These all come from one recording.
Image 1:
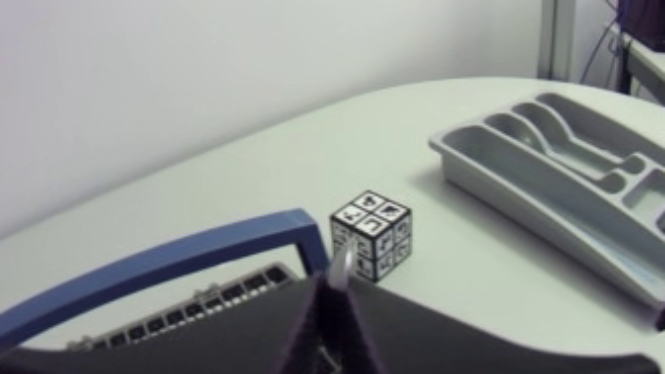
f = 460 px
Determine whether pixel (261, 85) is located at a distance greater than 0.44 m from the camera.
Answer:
yes
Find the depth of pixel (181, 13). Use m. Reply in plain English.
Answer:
Depth: 0.626 m.
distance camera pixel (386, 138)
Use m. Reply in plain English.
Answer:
Somewhere near 0.716 m.
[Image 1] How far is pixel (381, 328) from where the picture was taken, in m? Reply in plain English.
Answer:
Around 0.066 m.
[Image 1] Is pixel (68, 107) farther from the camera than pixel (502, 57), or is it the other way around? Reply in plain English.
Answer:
Pixel (502, 57), by depth.
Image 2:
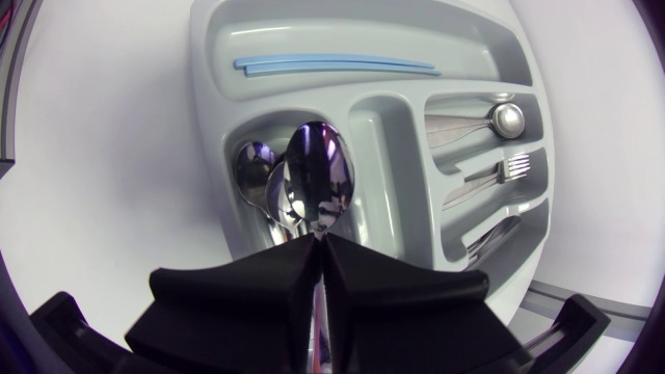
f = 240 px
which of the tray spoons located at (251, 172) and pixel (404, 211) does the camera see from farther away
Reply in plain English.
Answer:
That's pixel (404, 211).
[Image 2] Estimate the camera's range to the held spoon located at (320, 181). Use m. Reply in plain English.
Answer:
Its depth is about 0.103 m.
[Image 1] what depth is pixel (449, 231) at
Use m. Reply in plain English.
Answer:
The depth is 0.516 m.
